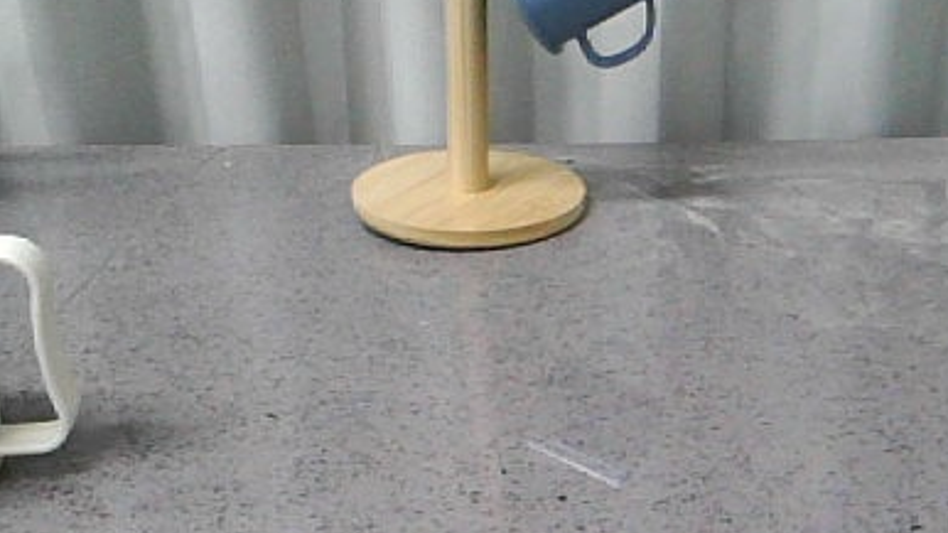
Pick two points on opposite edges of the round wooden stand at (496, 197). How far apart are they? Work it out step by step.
Real size ≈ 12.4 cm
Edge pixels: (352, 197), (585, 197)
Size in pixels = 585 − 352 = 233 px
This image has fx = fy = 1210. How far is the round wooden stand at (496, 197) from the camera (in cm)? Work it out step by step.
Distance = focal length × real size / size in pixels = 1210 × 12.4 / 233 = 64.4 cm
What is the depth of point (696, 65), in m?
0.785
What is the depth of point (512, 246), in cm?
61.6
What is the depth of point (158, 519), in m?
0.401
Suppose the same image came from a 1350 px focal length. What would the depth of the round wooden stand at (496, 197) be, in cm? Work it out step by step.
Distance = focal length × real size / size in pixels = 1350 × 12.4 / 233 = 71.8 cm
